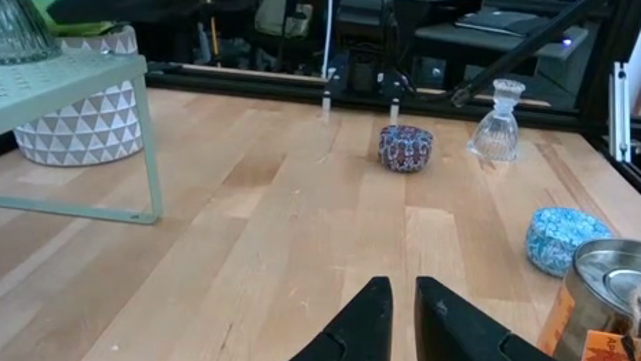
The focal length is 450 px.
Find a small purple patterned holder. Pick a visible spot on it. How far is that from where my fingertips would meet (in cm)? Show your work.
Where the fingertips would meet: at (399, 296), depth ≈ 11.0 cm
Small purple patterned holder: at (404, 139), depth ≈ 50.8 cm
Ahead = object depth − fingertip depth = 50.8 − 11.0 = 39.8 cm
Right of the fingertips ≈ 4.2 cm
Down from the fingertips ≈ -10.8 cm
Distance = √(ahead² + right² + down²) = √(39.8² + 4.2² + (-10.8)²) = 41.5 cm
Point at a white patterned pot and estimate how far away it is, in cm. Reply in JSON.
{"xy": [86, 135], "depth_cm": 45.5}
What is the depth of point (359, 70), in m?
0.696
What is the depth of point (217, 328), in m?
0.291
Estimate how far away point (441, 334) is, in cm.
7.9
